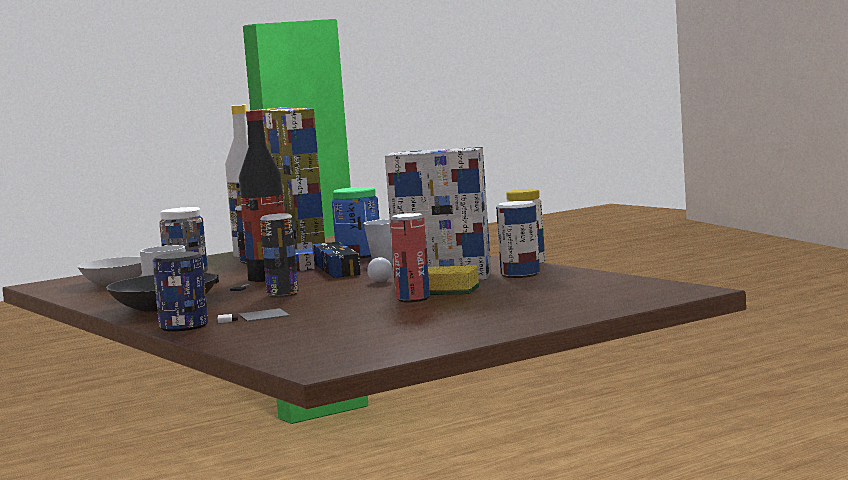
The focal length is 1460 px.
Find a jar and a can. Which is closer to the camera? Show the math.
Jar: pixel (354, 217), depth: about 275.4 cm
Can: pixel (279, 255), depth: about 238.7 cm
Compare the depths: 238.7 < 275.4
Closer to the camera: can
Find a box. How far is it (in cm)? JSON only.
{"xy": [297, 170], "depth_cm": 285.7}
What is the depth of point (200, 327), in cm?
218.4
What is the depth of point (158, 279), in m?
2.167
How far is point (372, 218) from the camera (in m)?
2.768
